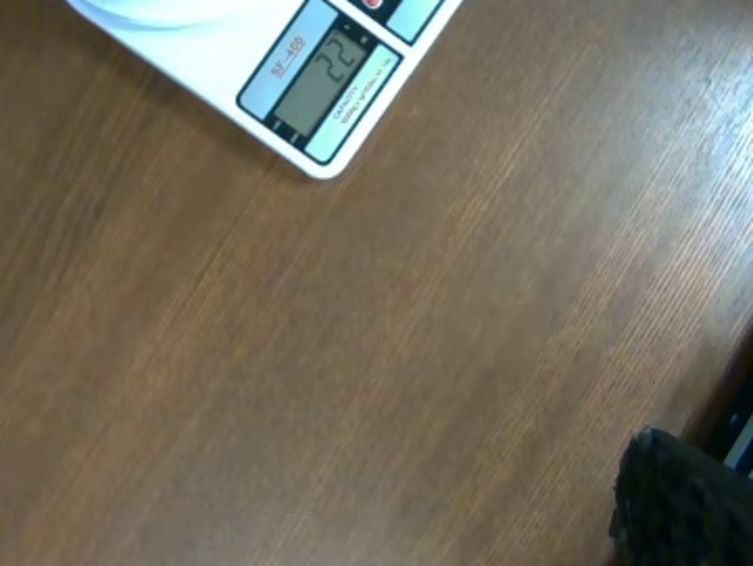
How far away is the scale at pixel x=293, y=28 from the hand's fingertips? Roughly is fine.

27 cm

